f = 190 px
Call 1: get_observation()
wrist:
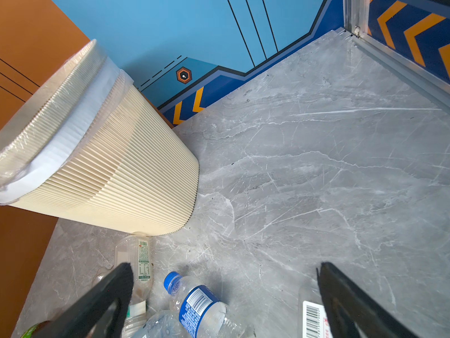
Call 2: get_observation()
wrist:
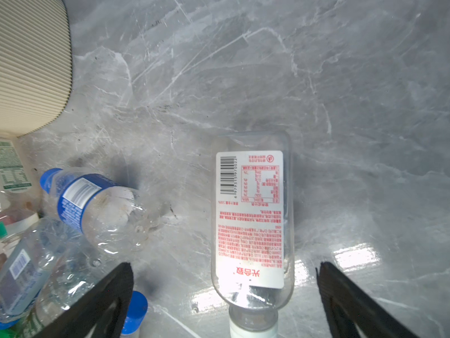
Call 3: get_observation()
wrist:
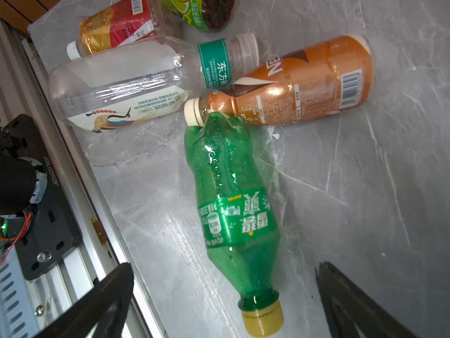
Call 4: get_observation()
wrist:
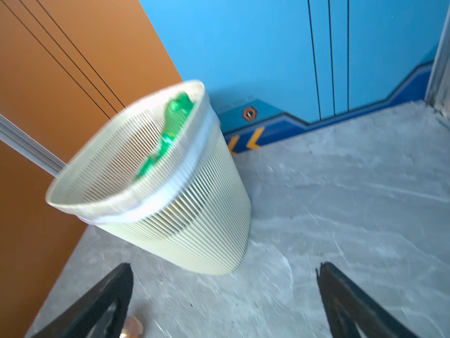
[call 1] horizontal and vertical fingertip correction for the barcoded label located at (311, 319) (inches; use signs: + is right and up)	4, -6
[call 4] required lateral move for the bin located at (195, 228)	left
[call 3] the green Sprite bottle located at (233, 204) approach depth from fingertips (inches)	2
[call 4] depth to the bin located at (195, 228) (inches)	11
